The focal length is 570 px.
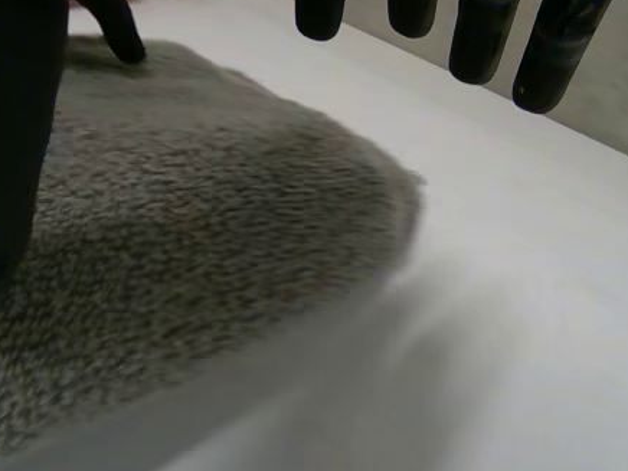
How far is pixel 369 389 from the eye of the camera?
0.194m

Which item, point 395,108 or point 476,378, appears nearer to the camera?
point 476,378

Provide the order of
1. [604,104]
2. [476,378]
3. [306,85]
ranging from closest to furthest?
[476,378]
[306,85]
[604,104]

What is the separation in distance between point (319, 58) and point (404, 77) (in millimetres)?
96

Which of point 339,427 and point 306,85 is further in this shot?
point 306,85

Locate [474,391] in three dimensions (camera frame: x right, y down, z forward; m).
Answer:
(0.059, 0.057, 0.210)

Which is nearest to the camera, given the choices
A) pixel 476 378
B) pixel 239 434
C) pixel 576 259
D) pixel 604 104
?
pixel 239 434

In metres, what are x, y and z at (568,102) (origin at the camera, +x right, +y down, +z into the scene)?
(0.271, -0.142, 0.612)

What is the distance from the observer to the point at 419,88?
1.838 ft

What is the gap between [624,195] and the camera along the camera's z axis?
1.527ft

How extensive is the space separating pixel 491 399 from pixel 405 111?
12.28 inches

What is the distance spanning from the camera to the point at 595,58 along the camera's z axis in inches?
23.06

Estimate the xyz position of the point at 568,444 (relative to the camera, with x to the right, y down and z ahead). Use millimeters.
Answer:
(89, 74, 201)

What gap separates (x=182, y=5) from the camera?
56.8 centimetres

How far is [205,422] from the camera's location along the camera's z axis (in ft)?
0.538

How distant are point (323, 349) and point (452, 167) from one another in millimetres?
228

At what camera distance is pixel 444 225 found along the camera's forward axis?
1.029 ft

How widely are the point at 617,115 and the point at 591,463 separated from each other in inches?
19.33

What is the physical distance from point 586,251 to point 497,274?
9.2 centimetres

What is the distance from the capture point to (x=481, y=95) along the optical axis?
0.619 metres

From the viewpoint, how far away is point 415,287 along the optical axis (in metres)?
0.255

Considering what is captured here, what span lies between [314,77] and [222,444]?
0.380m

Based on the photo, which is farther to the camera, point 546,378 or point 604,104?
point 604,104
